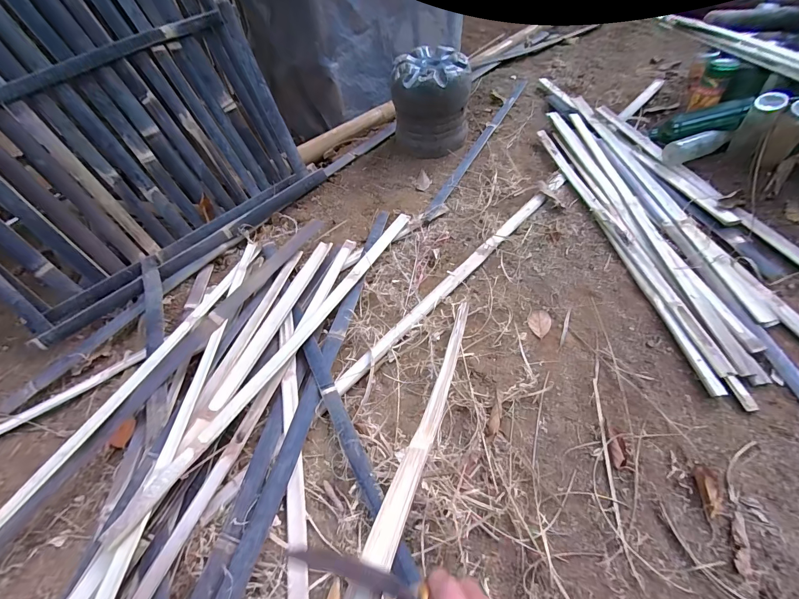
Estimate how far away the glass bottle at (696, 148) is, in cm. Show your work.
Opposite edges: (661, 158), (731, 135)
True span ≈ 19.9 cm
Apparent span = √((731 - 661)² + (158 - 135)²) = 74 px
Focal length ≈ 350 px
Depth = focal length · true span / apparent span = 350 · 19.9 / 74 = 94.1 cm
